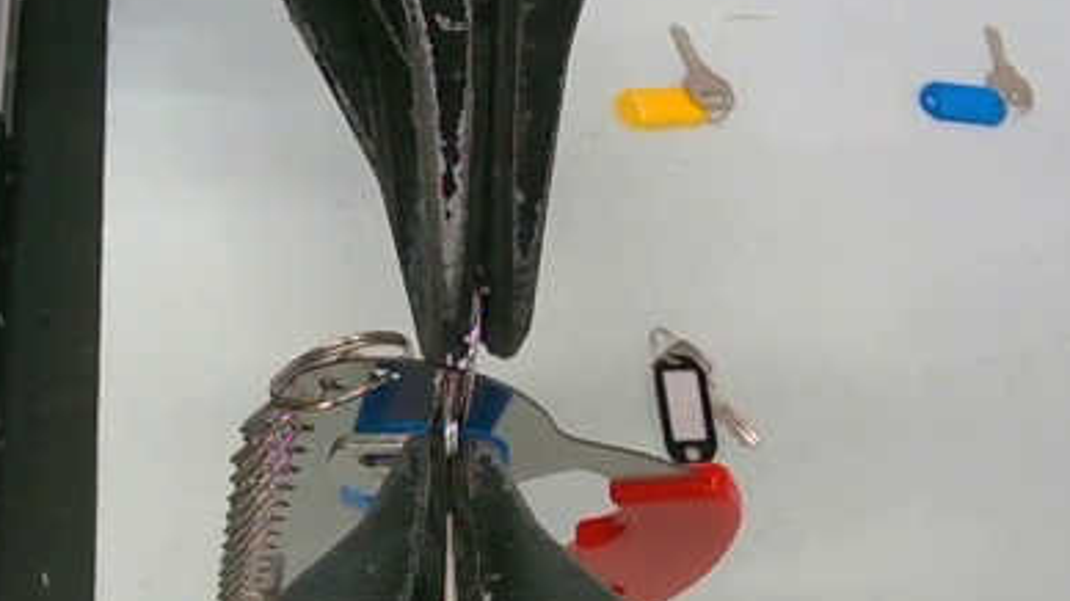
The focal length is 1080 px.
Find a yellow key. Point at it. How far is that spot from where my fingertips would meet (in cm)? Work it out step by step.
Where the fingertips would meet: pixel (450, 460), depth ≈ 14.9 cm
Yellow key: pixel (665, 106), depth ≈ 50.7 cm
Ahead = object depth - fingertip depth = 50.7 - 14.9 = 35.8 cm
Right of the fingertips ≈ 9.8 cm
Down from the fingertips ≈ -12.6 cm
Distance = √(ahead² + right² + down²) = √(35.8² + 9.8² + (-12.6)²) = 39.2 cm
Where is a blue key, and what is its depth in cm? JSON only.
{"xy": [966, 100], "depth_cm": 54.3}
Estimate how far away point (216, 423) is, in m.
0.40
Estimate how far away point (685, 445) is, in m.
0.43
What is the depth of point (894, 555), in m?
0.42
